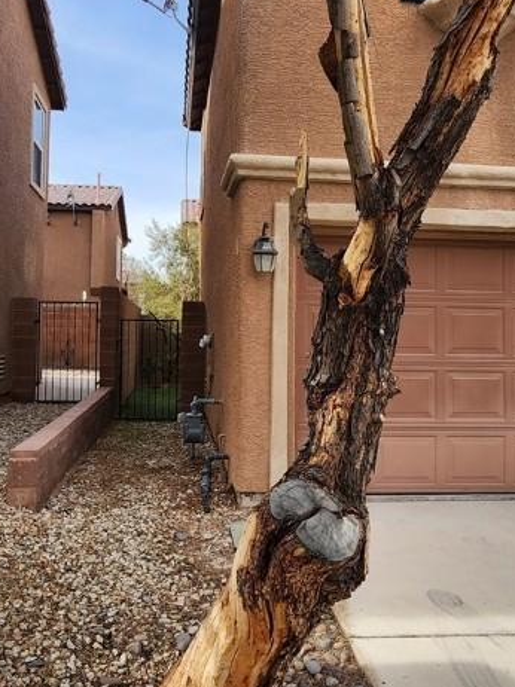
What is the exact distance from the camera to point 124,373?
11.6 meters

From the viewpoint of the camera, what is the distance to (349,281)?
207 cm

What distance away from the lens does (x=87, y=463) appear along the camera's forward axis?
6.46m

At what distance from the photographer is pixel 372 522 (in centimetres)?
480

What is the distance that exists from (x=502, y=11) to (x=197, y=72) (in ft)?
28.4

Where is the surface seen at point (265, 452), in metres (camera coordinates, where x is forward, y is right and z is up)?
(5.03, 0.06, -0.93)

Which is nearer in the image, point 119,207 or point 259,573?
point 259,573

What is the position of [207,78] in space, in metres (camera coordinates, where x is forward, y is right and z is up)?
(10.09, -0.91, 4.77)

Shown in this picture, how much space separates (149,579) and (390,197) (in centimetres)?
283

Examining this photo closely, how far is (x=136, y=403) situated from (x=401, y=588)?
802 cm

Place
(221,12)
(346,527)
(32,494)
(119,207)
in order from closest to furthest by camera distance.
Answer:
1. (346,527)
2. (32,494)
3. (221,12)
4. (119,207)

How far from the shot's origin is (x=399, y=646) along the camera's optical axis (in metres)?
3.13

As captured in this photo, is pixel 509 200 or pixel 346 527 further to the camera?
pixel 509 200

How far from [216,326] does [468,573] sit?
436cm

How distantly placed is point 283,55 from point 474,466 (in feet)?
13.7

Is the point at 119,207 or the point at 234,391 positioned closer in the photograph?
the point at 234,391

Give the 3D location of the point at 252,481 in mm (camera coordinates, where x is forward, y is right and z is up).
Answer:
(5057, -60, -1183)

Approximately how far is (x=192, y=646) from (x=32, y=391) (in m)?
9.00

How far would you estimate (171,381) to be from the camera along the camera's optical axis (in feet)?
46.2

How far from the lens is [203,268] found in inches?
444

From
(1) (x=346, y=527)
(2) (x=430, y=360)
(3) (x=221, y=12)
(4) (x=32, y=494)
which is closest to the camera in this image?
(1) (x=346, y=527)

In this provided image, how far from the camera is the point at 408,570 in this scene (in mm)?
3998

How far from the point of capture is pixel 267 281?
5.03 m
